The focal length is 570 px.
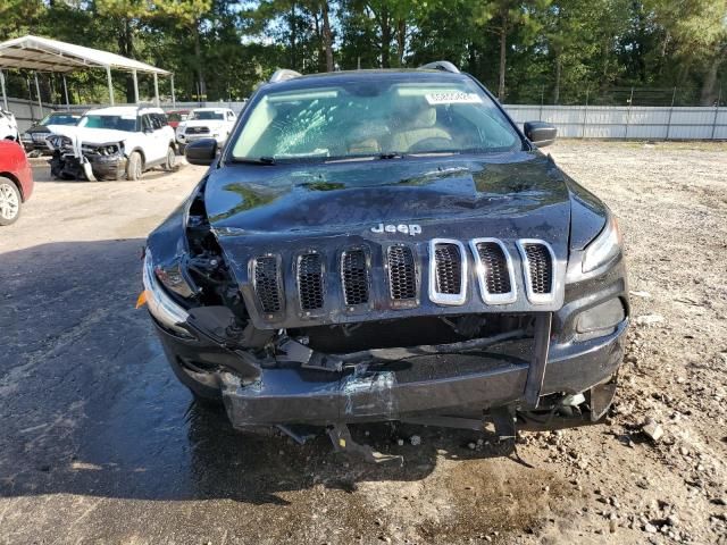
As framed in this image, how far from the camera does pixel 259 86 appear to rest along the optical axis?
421cm

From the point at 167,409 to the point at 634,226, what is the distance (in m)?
6.59

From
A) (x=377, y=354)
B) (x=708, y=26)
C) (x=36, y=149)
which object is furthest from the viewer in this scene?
(x=708, y=26)

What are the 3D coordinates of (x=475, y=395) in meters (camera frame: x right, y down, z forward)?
(0.41, 0.45, 2.10)

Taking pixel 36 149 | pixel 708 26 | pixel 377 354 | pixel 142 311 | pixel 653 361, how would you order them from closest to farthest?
pixel 377 354
pixel 653 361
pixel 142 311
pixel 36 149
pixel 708 26

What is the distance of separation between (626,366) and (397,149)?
1.96m

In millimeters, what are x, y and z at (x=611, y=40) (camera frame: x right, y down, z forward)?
(17162, -16063, 39406)

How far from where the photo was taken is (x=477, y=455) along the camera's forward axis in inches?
108

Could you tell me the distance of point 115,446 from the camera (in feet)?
9.54

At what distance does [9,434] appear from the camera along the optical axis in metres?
3.05

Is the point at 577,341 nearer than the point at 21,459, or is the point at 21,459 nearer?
the point at 577,341

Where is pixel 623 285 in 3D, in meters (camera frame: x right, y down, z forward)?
(1.06, 0.05, 2.33)

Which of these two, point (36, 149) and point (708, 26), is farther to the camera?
point (708, 26)

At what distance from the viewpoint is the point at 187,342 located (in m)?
2.29

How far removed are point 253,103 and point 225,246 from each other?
207 centimetres

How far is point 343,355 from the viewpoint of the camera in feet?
7.11

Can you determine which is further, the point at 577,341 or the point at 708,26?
the point at 708,26

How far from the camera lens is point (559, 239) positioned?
2199 mm

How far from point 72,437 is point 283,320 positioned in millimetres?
1699

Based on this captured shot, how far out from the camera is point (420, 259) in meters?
2.07

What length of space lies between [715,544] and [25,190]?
9.43 meters

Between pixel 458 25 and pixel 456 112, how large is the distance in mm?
35111

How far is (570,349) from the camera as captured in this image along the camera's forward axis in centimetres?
217
